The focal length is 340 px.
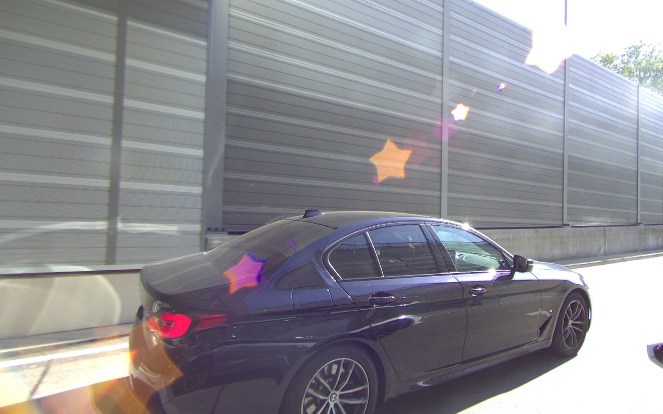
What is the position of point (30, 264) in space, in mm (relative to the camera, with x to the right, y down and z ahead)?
(-3420, 600, 3834)

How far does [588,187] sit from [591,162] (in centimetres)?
79

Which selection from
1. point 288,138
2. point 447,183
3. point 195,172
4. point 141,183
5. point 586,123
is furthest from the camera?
point 586,123

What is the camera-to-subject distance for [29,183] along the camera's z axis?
12.7 feet

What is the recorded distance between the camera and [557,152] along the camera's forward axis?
9999mm

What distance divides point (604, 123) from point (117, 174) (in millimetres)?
14070

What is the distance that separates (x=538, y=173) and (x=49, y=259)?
35.0 ft

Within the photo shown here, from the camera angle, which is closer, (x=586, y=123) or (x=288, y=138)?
(x=288, y=138)

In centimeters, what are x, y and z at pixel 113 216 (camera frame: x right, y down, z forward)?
(-276, 9, 426)

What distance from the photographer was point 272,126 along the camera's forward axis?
5623 millimetres

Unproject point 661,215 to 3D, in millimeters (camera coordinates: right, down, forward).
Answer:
(13304, 218, 13828)

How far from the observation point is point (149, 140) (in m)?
4.46

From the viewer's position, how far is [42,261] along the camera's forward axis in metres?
3.90

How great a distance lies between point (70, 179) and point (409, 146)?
18.8ft

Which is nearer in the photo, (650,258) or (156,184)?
(156,184)

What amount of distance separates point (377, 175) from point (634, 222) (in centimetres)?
1134

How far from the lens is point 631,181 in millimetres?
12455

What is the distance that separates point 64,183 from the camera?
399 cm

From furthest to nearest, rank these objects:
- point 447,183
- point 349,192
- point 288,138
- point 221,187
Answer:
point 447,183 > point 349,192 > point 288,138 > point 221,187

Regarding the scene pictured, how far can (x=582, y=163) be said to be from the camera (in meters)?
10.7

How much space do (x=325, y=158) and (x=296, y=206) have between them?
1.02m

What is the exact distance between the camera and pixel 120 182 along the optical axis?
169 inches
